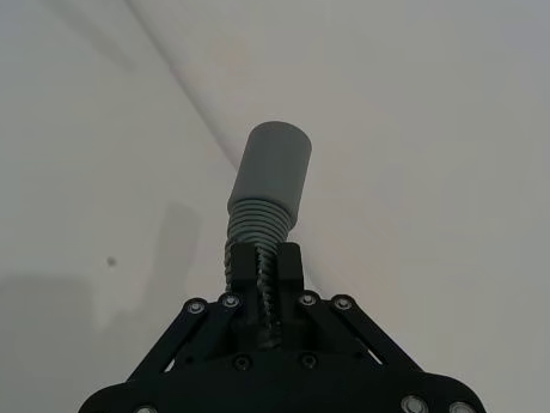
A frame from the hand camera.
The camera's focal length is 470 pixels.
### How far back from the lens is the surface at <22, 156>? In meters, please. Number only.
0.29

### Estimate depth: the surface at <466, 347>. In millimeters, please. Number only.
341

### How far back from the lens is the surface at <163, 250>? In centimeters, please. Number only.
29

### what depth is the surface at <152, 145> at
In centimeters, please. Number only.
34

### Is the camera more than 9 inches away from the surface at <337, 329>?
No.

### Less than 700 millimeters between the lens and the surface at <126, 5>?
Yes.

